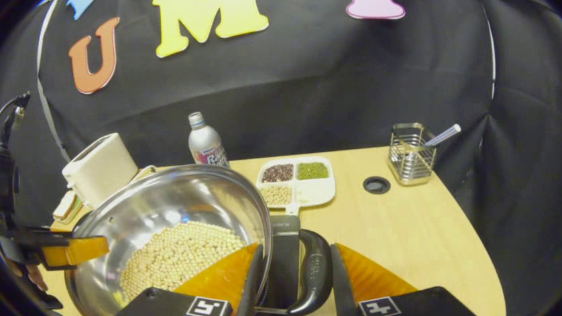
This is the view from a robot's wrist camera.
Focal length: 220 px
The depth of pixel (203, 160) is 40 cm.
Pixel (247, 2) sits 44 cm from the camera.
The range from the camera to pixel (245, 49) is 52 cm.
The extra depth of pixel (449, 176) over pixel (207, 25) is 15 cm.
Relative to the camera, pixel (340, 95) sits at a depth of 57 cm.
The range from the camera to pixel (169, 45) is 52 cm.
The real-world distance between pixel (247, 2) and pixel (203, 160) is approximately 50 cm.
